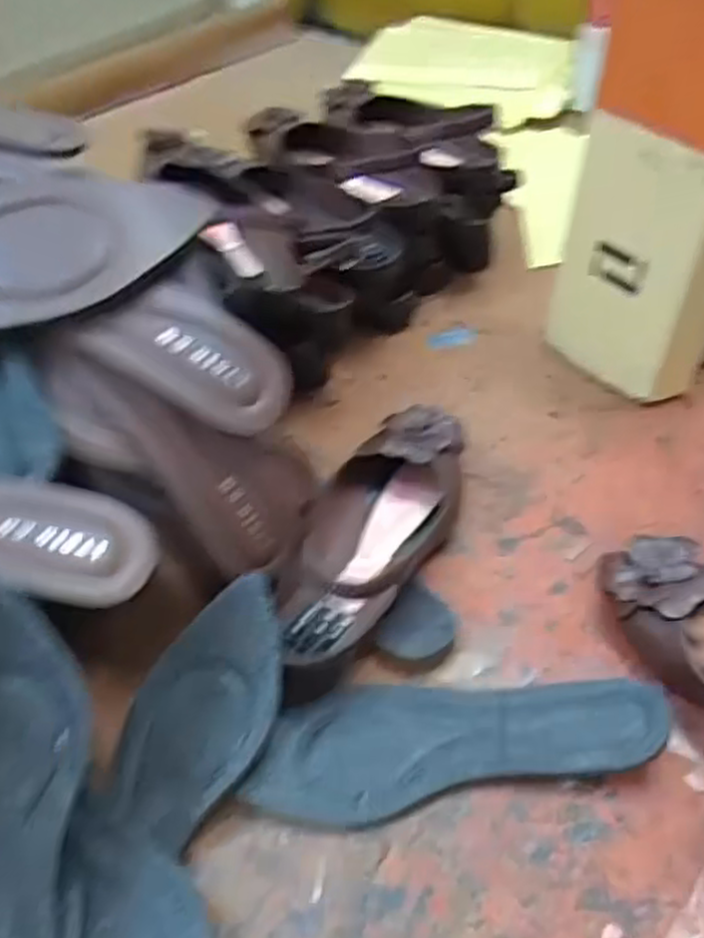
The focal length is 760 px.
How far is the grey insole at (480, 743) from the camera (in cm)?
41.9
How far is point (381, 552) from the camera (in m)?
0.480
